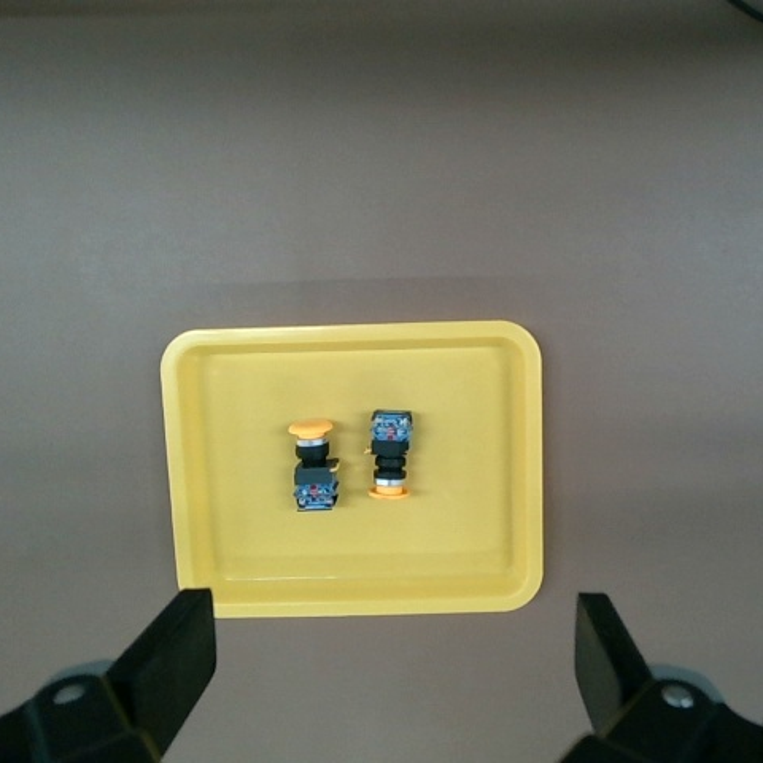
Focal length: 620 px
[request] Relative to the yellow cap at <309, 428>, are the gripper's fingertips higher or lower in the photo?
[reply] lower
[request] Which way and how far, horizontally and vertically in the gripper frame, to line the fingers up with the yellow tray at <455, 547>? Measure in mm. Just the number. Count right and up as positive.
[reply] 27, -144
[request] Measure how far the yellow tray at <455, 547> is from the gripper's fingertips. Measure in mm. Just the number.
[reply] 432
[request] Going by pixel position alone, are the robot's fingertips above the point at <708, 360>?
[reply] no
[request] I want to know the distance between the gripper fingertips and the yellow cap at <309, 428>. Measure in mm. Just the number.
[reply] 393
